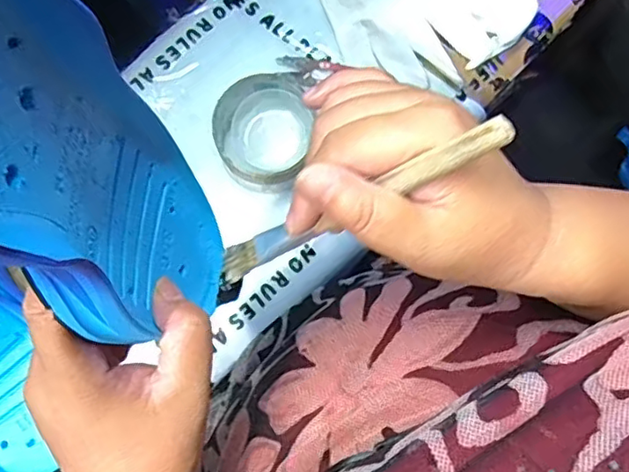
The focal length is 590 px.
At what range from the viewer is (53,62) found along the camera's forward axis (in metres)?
0.174

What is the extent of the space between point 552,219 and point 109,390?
0.202m

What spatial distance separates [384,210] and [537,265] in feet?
0.274

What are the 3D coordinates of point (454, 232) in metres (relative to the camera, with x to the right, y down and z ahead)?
(0.056, -0.001, 0.236)

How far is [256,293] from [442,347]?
0.208 meters

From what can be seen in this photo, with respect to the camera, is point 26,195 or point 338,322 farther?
point 338,322

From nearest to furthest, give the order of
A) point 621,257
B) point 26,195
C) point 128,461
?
point 26,195 < point 128,461 < point 621,257

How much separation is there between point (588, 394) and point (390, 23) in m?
0.386

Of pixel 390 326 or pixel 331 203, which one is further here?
pixel 390 326

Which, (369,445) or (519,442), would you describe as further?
(369,445)

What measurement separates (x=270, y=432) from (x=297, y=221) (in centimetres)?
13.8

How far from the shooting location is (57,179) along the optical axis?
18.4 cm

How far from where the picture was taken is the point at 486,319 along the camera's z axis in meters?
0.321

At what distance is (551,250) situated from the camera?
10.24 inches

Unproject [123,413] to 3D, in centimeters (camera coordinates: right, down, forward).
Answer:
(-7.8, 7.2, 23.7)

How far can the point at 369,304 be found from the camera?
1.178ft

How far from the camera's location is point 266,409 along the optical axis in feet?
1.110

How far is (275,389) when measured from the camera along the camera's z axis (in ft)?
1.134

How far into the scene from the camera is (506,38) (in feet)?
1.666

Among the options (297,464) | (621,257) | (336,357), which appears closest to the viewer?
(621,257)

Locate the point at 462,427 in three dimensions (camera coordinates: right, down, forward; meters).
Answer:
(0.055, 0.072, 0.222)

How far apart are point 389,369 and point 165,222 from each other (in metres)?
0.138

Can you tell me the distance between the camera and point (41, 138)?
0.569 feet
